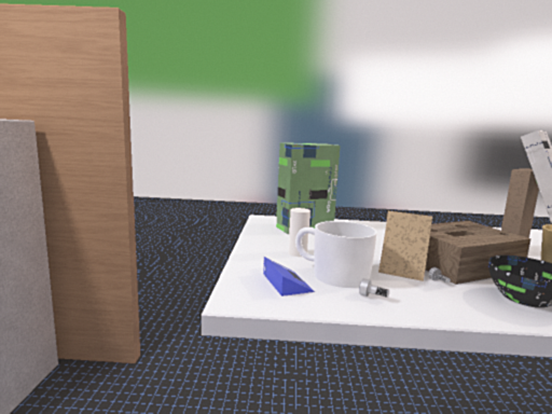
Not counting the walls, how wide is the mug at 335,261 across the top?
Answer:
3 inches
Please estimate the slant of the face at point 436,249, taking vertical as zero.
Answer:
0°
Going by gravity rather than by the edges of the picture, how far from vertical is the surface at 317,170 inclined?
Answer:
0°
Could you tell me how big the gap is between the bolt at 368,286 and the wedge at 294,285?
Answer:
2 inches
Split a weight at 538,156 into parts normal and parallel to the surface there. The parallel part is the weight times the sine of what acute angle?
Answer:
90°
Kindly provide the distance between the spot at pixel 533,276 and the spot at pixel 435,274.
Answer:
5 inches
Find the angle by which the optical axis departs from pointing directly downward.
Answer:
78°
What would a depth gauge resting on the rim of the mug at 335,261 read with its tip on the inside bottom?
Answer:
3 inches
